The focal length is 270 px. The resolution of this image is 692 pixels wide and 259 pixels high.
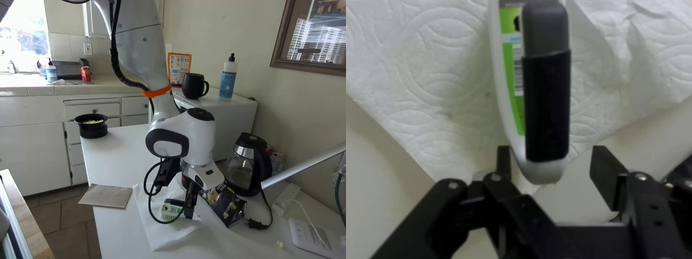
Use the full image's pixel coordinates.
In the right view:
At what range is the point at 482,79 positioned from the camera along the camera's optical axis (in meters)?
0.172

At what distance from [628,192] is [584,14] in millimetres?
107

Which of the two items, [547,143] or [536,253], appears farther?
[547,143]

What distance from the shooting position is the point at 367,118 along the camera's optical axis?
6.64 inches

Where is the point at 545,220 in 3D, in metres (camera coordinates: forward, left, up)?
(0.090, -0.009, -0.030)

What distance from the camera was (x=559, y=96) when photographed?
0.369ft

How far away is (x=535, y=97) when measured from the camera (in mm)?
111

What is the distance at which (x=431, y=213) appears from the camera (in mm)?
97

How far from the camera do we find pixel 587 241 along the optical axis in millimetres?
89

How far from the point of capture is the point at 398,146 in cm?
17.9

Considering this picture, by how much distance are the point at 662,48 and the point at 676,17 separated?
19mm

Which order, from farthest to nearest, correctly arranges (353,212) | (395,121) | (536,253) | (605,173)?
(353,212) > (395,121) > (605,173) > (536,253)

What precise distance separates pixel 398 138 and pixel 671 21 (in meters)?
0.185

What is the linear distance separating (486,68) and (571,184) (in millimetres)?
111

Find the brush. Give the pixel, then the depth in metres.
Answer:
(547, 109), 0.113 metres

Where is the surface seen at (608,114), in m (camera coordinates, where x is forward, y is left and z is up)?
(0.192, -0.061, 0.010)

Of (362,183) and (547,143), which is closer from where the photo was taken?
(547,143)

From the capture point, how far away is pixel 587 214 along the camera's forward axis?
228 millimetres
